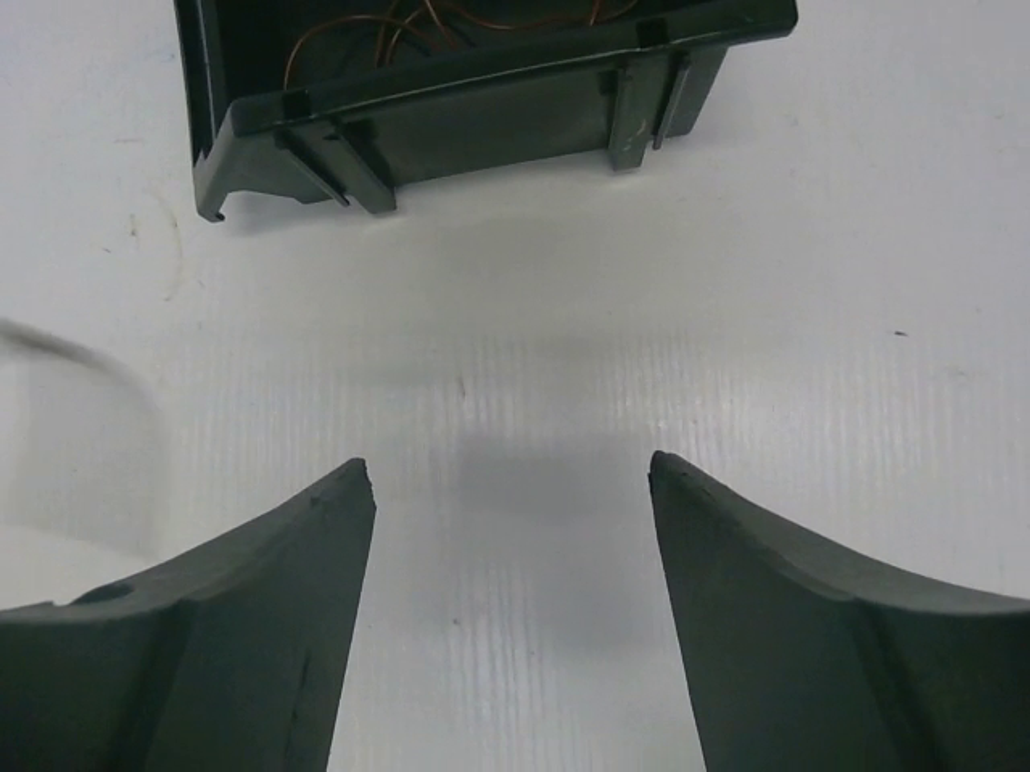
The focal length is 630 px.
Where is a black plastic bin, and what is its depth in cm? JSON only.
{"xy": [467, 97], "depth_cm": 16.1}
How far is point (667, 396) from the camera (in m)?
0.220
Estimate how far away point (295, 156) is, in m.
0.171
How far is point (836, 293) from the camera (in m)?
0.218
